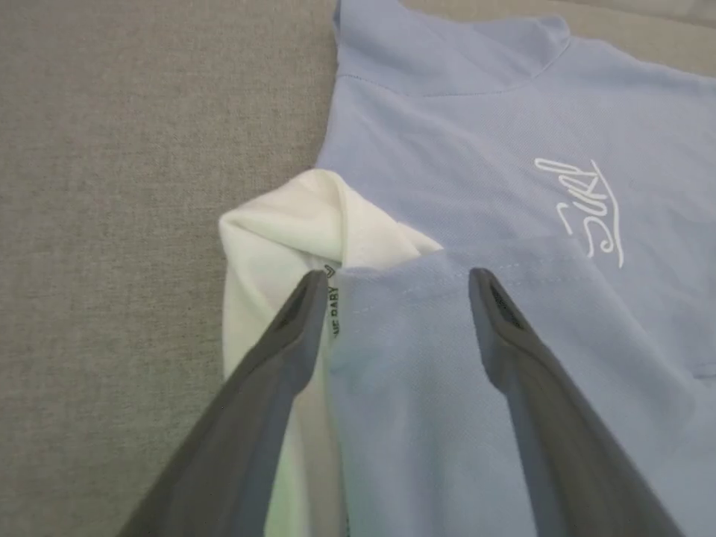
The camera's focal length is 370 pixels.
<question>depth of the collar @ (282, 223)
Measure in millimeters. Number only.</question>
<answer>131</answer>
<question>What is the distance between the camera and the spot at (354, 414)? Measure in millimeters. Number only.</question>
<answer>130</answer>
<question>checking depth order, the spot at (196, 72) or the spot at (207, 291) nearer the camera?</question>
<answer>spot at (207, 291)</answer>
<question>Could you check which is nearer to the camera, the spot at (641, 141) or the spot at (173, 243)?</question>
<answer>spot at (173, 243)</answer>
<question>Tell me the distance from the viewpoint to the spot at (402, 150). Measure in millimeters. Number only.</question>
<answer>177</answer>
<question>The spot at (676, 94) is how far from the camera? Measure in millimeters. Number only.</question>
<answer>220</answer>
